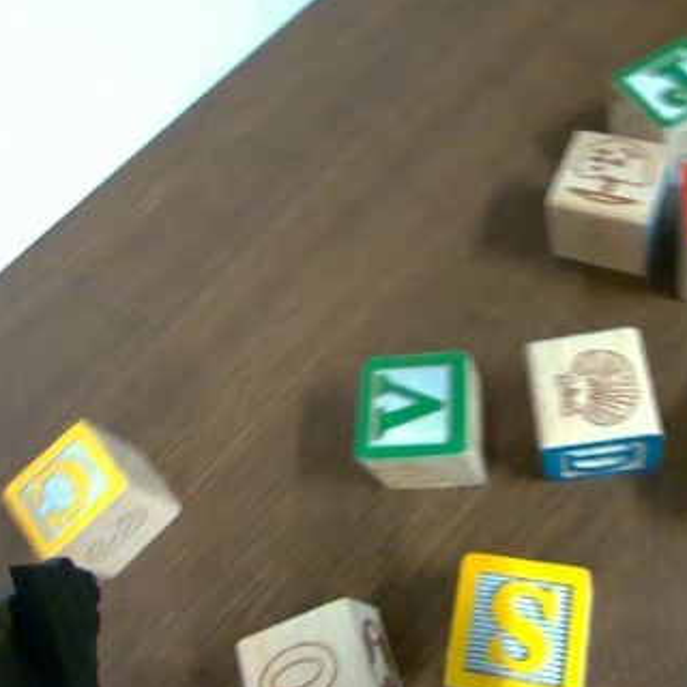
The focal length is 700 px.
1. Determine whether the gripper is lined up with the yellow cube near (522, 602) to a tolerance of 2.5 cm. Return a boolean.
False
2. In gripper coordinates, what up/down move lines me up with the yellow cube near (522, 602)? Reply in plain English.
The gripper's vertical error to the yellow cube near (522, 602), expressed in its own frame, is 5.2 cm down.
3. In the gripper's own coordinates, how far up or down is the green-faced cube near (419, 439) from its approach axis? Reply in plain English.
The gripper's vertical error to the green-faced cube near (419, 439), expressed in its own frame, is 3.1 cm down.
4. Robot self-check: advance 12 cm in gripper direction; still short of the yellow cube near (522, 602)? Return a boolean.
False
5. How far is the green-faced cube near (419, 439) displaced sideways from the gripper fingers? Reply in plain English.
The side-to-side move that centers the gripper on the green-faced cube near (419, 439) is 0.5 cm left.
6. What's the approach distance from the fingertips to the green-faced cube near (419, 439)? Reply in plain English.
The along-axis distance from the fingertips to the green-faced cube near (419, 439) works out to 8.4 cm.
